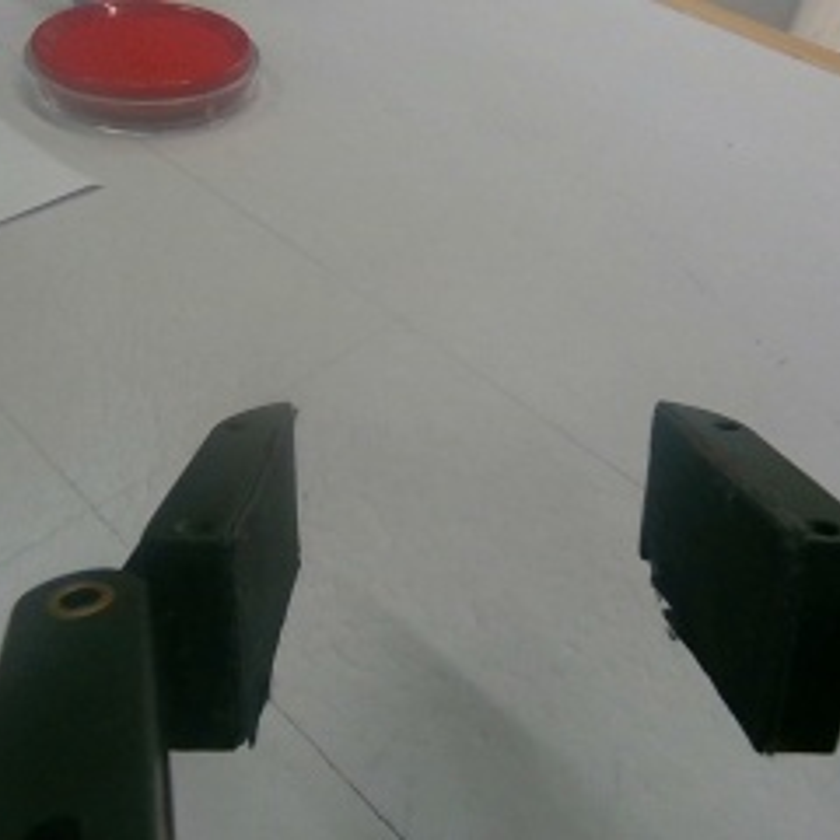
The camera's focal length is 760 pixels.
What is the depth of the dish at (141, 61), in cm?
25.1
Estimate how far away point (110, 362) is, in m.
0.181
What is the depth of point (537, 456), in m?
0.177
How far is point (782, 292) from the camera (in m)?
0.233
